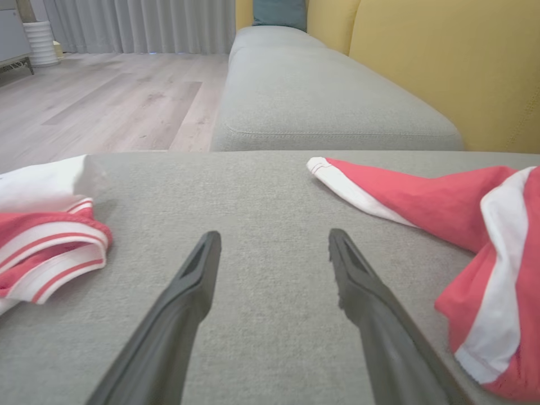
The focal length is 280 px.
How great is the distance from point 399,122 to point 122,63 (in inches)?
116.82

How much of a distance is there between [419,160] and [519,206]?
231 millimetres

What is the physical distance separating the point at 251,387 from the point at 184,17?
3.776 m

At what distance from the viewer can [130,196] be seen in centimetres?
28.9

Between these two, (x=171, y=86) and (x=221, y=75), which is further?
(x=221, y=75)

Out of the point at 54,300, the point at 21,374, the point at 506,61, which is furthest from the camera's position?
the point at 506,61

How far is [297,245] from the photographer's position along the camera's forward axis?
22.7 centimetres

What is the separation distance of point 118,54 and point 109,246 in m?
3.674

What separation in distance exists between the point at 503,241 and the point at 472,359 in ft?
0.227

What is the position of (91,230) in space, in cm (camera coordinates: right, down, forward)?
(-13.5, 2.1, 20.6)

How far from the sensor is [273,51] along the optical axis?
3.766 ft

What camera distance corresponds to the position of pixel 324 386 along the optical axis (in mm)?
146

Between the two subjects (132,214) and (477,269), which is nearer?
(477,269)

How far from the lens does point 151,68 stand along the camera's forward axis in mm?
2548

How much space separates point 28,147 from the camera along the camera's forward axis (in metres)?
1.208

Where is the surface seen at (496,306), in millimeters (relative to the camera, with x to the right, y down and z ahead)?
(115, 52, 132)

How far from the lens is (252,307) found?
183 millimetres

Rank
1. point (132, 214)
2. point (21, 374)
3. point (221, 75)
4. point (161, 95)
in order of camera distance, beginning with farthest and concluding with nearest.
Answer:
point (221, 75), point (161, 95), point (132, 214), point (21, 374)

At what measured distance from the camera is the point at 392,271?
0.206 metres

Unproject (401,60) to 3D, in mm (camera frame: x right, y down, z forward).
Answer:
(442, -479, 928)

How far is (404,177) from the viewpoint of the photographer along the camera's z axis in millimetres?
264

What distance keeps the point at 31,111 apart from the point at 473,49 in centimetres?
209.1

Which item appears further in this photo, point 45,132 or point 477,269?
point 45,132
